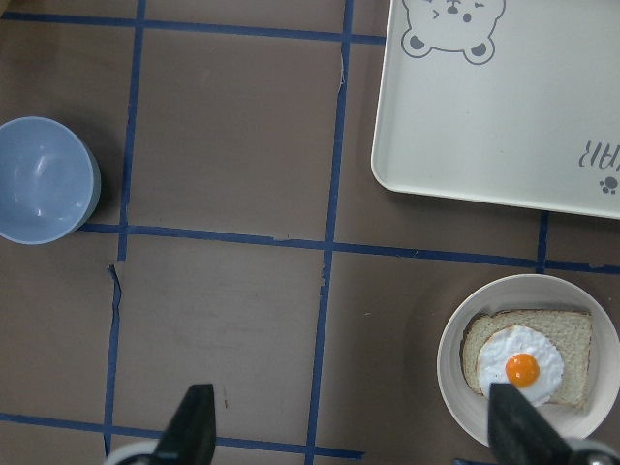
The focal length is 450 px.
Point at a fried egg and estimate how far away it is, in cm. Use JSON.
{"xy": [517, 356], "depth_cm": 48.3}
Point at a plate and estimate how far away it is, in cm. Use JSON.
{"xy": [521, 291], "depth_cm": 49.8}
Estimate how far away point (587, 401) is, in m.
0.494
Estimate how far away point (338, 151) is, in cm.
51.4
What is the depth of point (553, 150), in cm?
50.4
